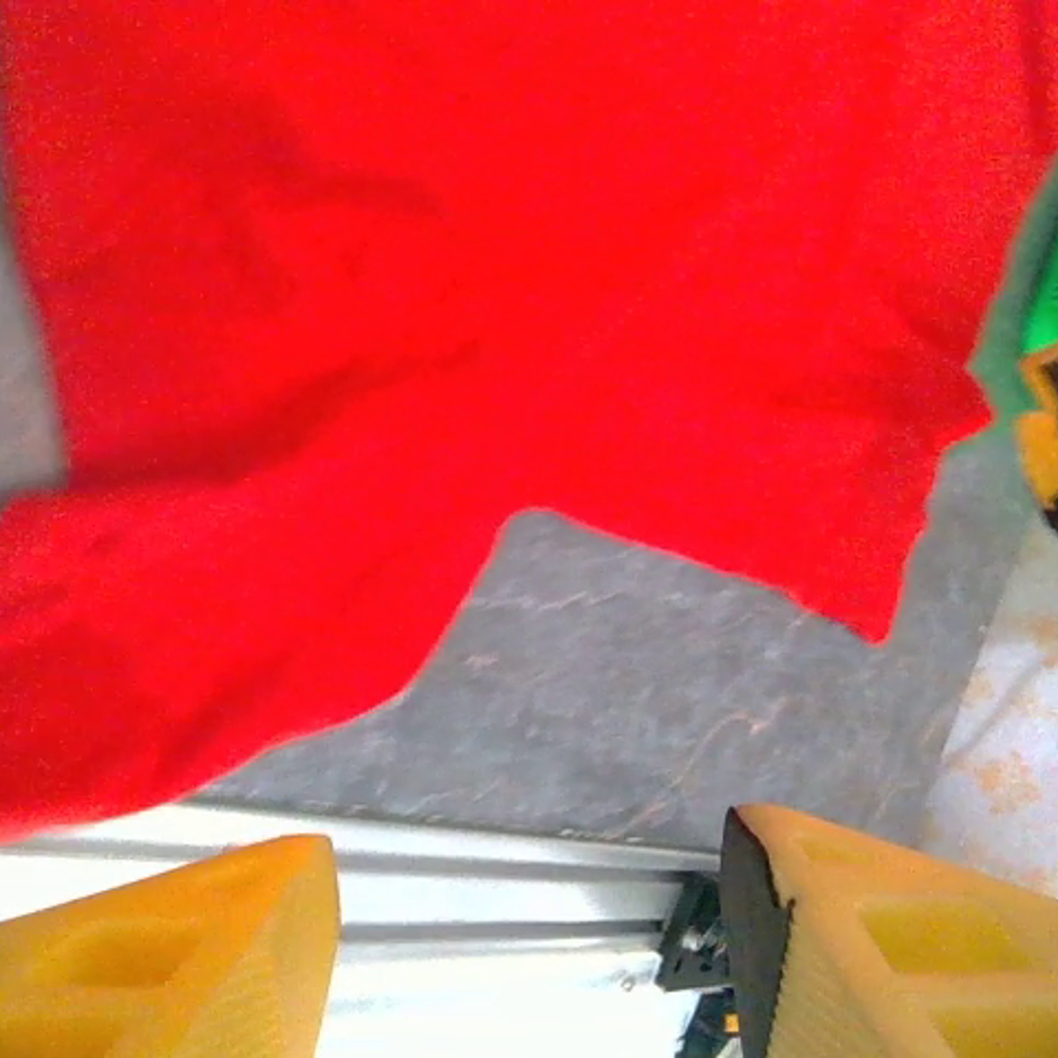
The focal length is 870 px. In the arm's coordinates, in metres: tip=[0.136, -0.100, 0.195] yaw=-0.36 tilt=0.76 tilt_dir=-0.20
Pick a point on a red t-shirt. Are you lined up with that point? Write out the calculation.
Red t-shirt: at (483, 287)
Where the gripper would land, going straight down: (46, 503)
Gap right in the image ≈ 0.142 m
Gap up in the image ≈ 0.045 m
Image right, in the arm's axes = (cos(yaw), sin(yaw)) = (cos(-0.36), sin(-0.36)) = (0.936, -0.352)
Image up, in the arm's axes = (-sin(yaw), cos(yaw)) = (0.352, 0.936)
Move = gap right * image right + gap up * image up = 0.142 * (0.936, -0.352) + 0.045 * (0.352, 0.936) = (0.149, -0.008) m
Goal = tip + move = (0.136, -0.100) + (0.149, -0.008) = (0.285, -0.108) m
Distance to move = sqrt(0.149^2 + (-0.008)^2) = 0.149 m
Lined up (within 0.02 m)? 0.149 >= 0.02, so no
